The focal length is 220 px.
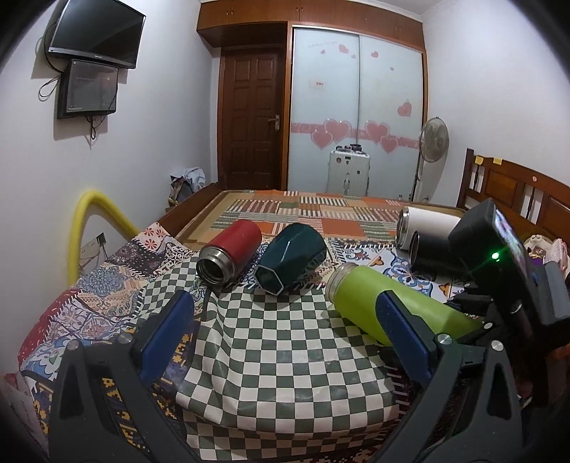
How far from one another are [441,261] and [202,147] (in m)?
2.70

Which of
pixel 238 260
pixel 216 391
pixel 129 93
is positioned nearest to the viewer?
pixel 216 391

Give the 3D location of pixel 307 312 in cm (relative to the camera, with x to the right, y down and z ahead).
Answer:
(2.6, 9.6, 24.2)

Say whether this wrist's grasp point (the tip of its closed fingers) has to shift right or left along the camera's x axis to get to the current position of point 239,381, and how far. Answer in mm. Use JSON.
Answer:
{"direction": "left", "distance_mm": 39}

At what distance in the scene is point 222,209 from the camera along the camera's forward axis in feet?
3.61

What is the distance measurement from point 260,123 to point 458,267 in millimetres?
2756

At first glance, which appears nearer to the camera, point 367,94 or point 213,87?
point 367,94

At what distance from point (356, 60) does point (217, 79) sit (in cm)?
175.6

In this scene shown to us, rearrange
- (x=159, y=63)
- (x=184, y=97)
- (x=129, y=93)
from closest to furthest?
(x=129, y=93), (x=159, y=63), (x=184, y=97)

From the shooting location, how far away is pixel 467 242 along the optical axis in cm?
9.0

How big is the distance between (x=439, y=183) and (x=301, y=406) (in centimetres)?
229.8

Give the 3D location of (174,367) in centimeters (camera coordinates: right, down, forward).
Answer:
(-10.1, 12.5, 15.2)

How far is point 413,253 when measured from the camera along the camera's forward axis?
1.055 ft

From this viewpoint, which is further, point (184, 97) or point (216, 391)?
point (184, 97)

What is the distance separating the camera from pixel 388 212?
45.96 inches

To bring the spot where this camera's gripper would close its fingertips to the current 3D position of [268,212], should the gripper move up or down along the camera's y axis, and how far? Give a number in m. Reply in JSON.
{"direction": "up", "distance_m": 0.117}

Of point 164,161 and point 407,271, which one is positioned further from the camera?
point 164,161

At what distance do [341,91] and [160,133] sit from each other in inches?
68.67

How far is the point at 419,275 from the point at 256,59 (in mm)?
3012

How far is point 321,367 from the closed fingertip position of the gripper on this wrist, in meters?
0.10

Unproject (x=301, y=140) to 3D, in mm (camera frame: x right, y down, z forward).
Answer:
(168, -902, 2082)

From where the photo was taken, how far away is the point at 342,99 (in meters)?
1.87

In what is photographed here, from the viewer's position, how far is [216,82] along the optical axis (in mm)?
2310

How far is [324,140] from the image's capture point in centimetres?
206.7

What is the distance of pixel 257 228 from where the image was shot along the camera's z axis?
348mm

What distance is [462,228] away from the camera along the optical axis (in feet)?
0.31

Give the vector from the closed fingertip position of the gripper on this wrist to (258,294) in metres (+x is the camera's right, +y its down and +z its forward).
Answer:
(-0.035, 0.048, 0.141)
